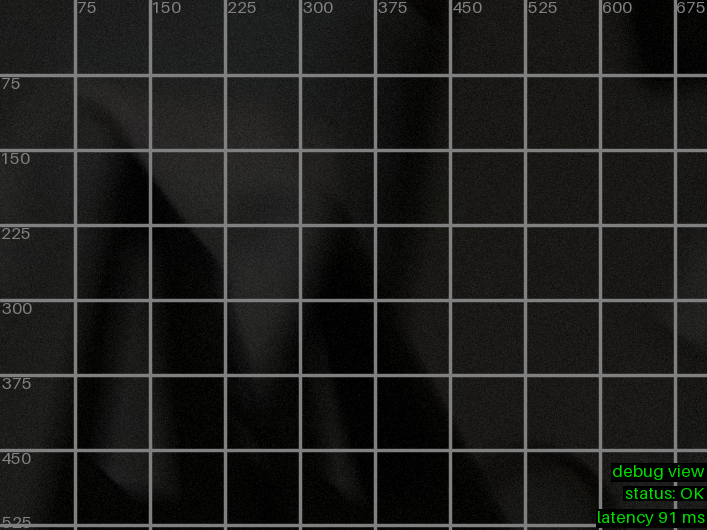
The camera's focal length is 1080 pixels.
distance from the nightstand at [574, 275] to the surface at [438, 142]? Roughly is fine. ~9 cm.
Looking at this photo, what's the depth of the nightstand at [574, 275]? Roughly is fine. ~52 cm.
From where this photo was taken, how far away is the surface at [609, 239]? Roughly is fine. ~52 cm.
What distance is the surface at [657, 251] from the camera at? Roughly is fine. ~52 cm.
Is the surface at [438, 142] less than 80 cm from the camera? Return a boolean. True
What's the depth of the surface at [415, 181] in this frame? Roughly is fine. ~61 cm.
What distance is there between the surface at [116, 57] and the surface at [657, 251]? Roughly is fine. ~26 cm.
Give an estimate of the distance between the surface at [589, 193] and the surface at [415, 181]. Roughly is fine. ~11 cm.
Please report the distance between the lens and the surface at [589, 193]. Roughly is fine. ~53 cm.
